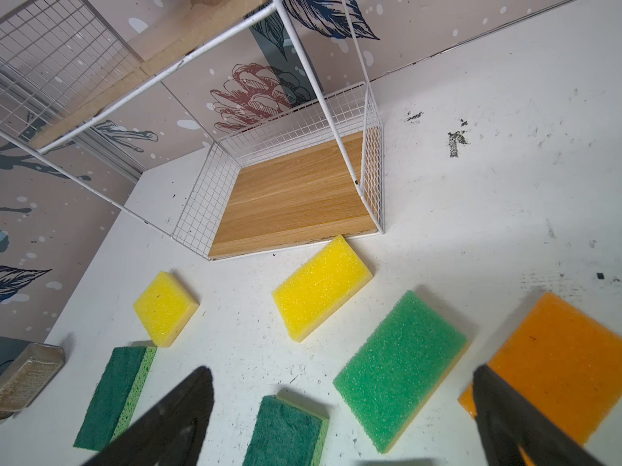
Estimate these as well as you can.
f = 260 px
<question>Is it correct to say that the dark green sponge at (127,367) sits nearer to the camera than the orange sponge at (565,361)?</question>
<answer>no</answer>
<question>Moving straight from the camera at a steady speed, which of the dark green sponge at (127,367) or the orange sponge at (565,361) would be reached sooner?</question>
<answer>the orange sponge</answer>
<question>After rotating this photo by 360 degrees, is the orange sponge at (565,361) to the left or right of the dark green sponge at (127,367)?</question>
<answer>right</answer>
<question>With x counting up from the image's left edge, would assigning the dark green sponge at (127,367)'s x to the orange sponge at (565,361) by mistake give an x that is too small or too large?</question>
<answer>too small</answer>
